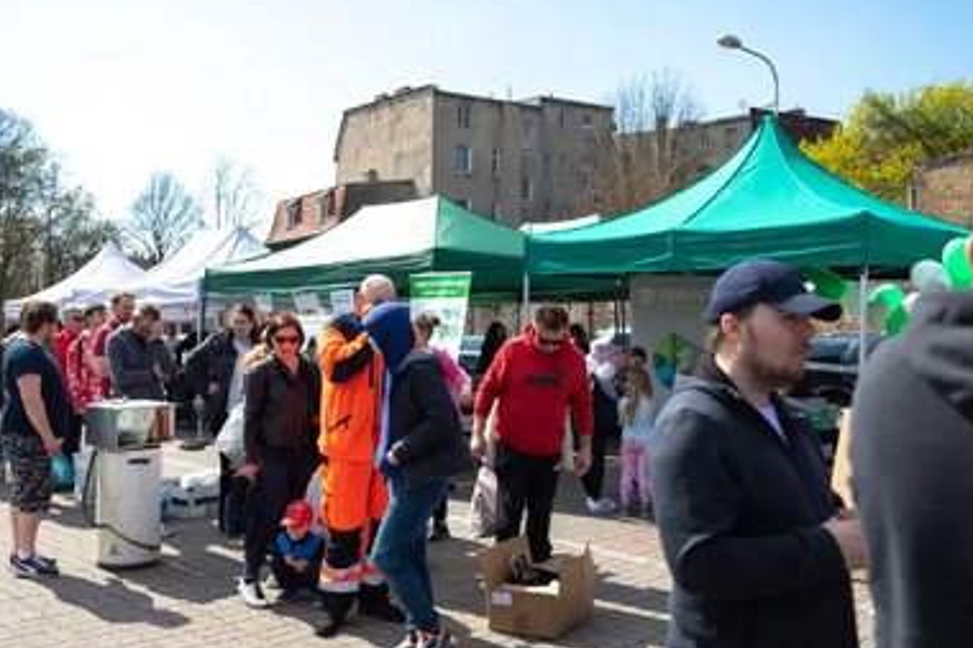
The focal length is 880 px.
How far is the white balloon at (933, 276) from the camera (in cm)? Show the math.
Edge pixels: (909, 275), (949, 276)
Real size ≈ 29.8 cm
Size in the image = sqrt((949 - 909)^2 + (276 - 275)^2) = 40 px
Distance from the camera = focal length * real size / size in the image = 880 * 29.8 / 40 = 655.6 cm
